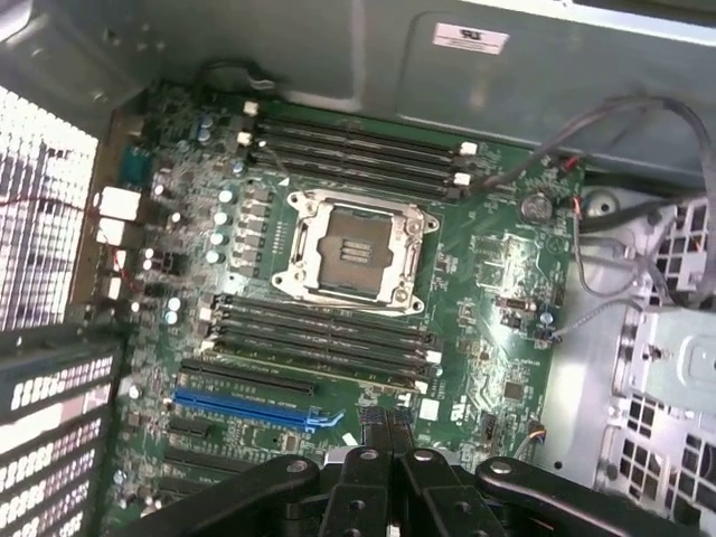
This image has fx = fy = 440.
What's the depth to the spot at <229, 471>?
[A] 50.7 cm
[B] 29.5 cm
B
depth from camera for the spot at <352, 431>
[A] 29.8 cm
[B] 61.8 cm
A
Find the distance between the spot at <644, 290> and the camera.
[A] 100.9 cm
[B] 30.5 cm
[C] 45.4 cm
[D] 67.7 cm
B
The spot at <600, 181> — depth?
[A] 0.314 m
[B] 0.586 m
A
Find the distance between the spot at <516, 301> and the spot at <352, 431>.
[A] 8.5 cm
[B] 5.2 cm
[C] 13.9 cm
C
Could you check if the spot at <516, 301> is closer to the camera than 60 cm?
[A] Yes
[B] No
A
